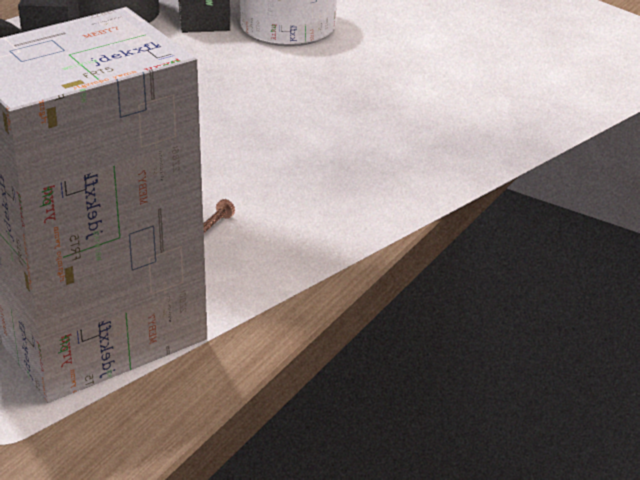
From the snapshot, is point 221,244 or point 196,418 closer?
point 196,418

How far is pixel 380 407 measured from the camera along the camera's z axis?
193.7 cm

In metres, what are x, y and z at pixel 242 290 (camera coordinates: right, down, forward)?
(-0.043, 0.028, 0.706)

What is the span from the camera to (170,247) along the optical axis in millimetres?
623

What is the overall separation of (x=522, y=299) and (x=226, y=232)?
1477 millimetres

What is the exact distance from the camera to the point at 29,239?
1.874ft

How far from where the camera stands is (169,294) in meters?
0.64

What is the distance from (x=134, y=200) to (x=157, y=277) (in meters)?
0.05

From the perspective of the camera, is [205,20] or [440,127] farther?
[205,20]

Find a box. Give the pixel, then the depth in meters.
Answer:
[99, 201], 0.584 meters

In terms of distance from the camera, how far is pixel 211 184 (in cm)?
79.8

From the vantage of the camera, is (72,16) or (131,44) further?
(72,16)

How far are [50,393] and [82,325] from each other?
0.128 ft

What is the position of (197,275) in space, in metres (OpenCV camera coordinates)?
(-0.062, 0.018, 0.642)

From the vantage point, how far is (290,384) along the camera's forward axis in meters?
0.67

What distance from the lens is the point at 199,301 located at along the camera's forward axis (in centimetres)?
65.2

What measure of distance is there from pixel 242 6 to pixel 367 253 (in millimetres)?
306

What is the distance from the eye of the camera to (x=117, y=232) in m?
0.60
